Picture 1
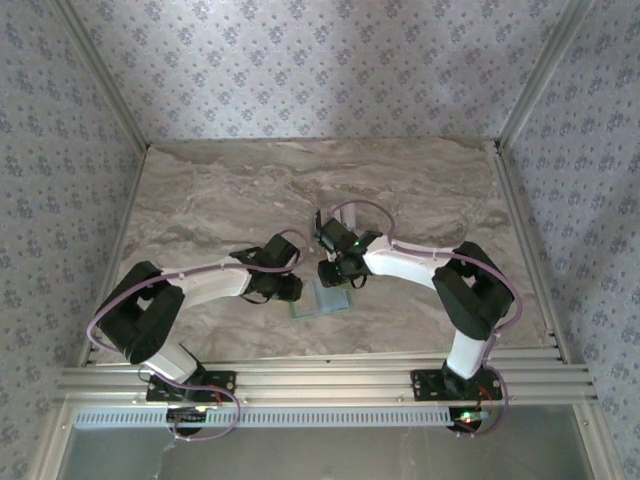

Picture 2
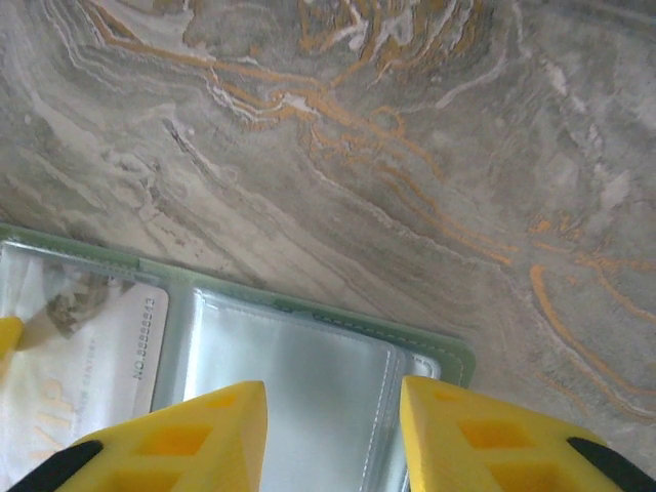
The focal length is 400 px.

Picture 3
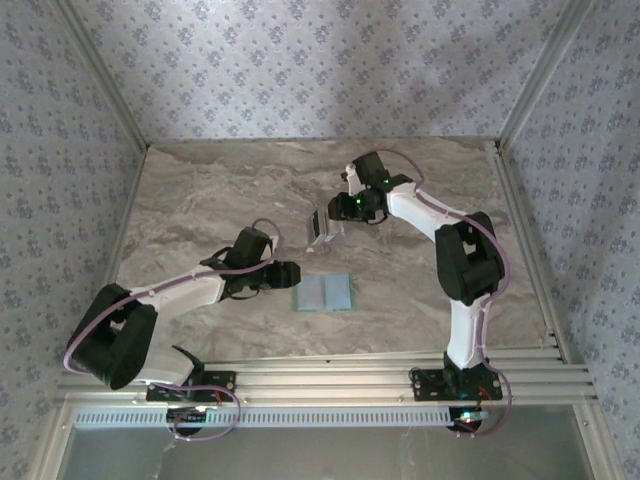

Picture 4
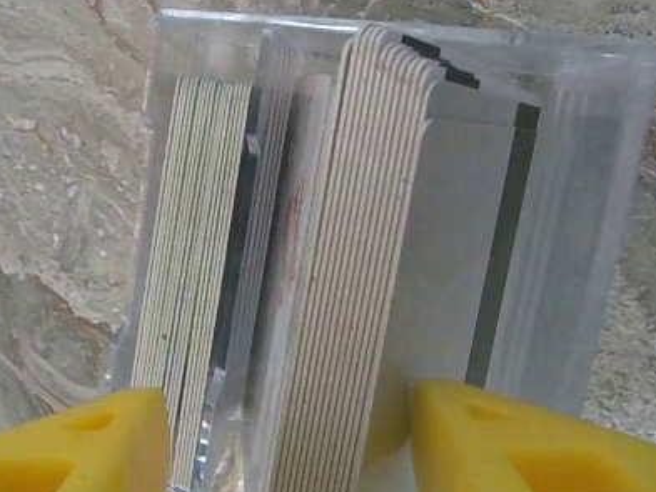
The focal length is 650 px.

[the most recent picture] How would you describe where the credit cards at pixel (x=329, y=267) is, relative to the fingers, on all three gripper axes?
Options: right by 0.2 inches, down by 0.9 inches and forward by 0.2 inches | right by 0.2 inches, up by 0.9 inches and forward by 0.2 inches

right by 0.2 inches, up by 0.9 inches and forward by 0.2 inches

